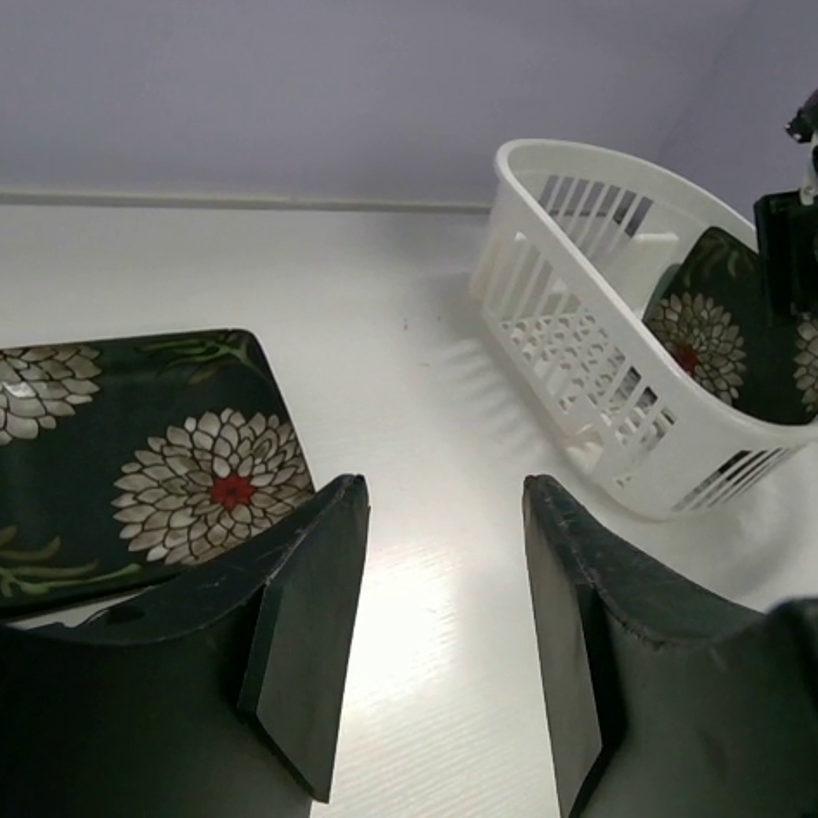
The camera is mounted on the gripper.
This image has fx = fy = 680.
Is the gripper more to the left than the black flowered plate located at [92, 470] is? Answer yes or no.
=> No.
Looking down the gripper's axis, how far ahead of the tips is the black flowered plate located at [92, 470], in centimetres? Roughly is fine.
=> 16 cm.
